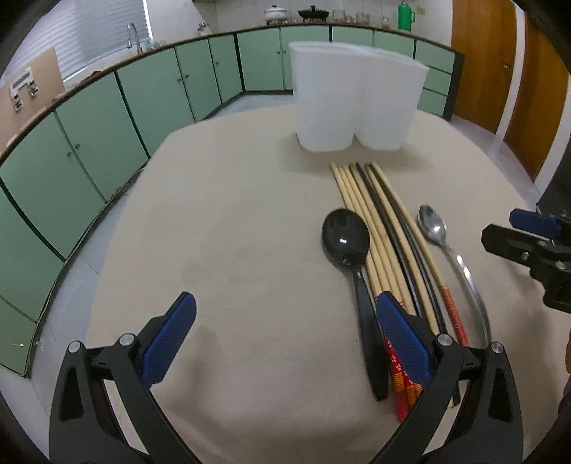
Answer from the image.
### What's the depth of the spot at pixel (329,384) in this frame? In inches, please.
4.1 inches

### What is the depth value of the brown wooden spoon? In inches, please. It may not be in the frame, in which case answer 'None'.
None

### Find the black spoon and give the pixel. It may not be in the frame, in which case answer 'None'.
(345,238)

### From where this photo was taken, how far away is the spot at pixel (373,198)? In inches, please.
7.4 inches

